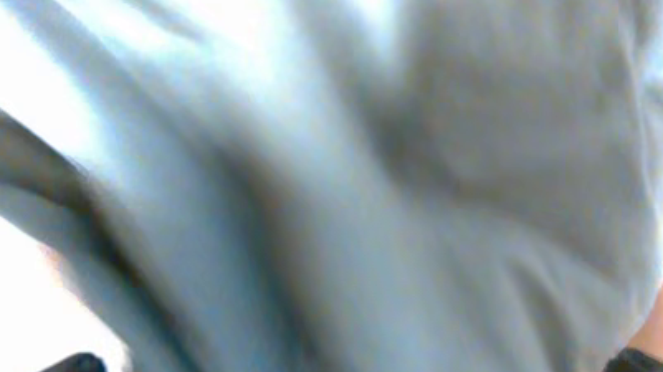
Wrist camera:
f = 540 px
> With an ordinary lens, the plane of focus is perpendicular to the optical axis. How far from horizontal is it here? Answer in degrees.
About 3 degrees
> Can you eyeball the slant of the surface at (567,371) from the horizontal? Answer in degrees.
About 0 degrees
